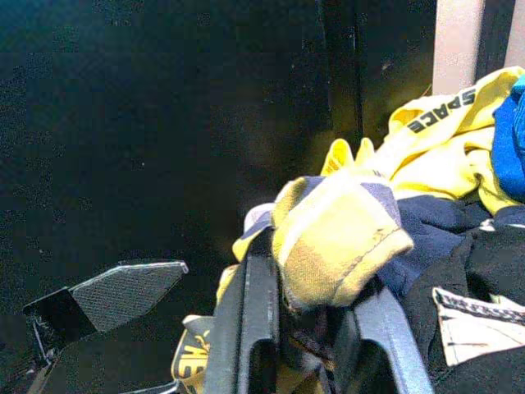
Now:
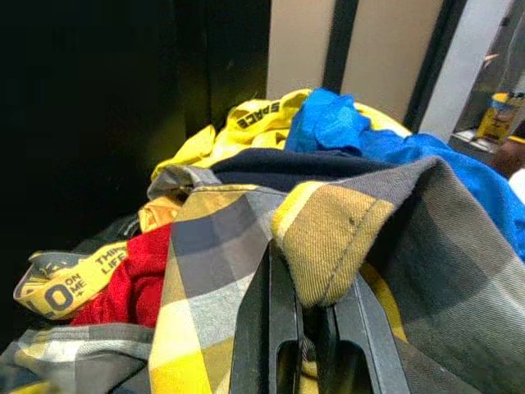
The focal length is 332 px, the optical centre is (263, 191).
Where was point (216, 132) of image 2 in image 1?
[377, 144]
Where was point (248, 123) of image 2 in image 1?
[424, 125]
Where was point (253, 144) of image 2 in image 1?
[438, 152]
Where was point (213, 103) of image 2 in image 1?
[371, 108]
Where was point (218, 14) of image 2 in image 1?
out of view
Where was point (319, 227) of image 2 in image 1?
moved
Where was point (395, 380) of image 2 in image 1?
on the gripper
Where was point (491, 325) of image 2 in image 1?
out of view
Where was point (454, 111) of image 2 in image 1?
out of view
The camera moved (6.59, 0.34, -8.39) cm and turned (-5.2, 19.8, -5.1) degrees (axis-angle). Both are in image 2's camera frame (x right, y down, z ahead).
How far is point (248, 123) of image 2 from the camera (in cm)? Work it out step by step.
Same point in image 1: (424, 125)
Lens distortion: small
Corrected for the turn = (424, 125) rotated by (5.2, -19.8, 5.1) degrees = (306, 110)
Shift in x = 306 - 248 = 58 px
Pixels from centre = 306 - 263 = 43 px
Depth = (focal length × move right - pixels from centre × move ahead) / shift = (332 × 6.59 - 43 × (-8.39)) / 58 = (2187.88 - (-360.77)) / 58 = 2548.65 / 58 = 43.9 cm
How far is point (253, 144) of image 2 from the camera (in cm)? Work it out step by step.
Same point in image 1: (438, 152)
Lens distortion: small
Corrected for the turn = (438, 152) rotated by (5.2, -19.8, 5.1) degrees = (315, 136)
Shift in x = 315 - 253 = 62 px
Pixels from centre = 315 - 263 = 52 px
Depth = (focal length × move right - pixels from centre × move ahead) / shift = (332 × 6.59 - 52 × (-8.39)) / 62 = (2187.88 - (-436.28)) / 62 = 2624.16 / 62 = 42.3 cm
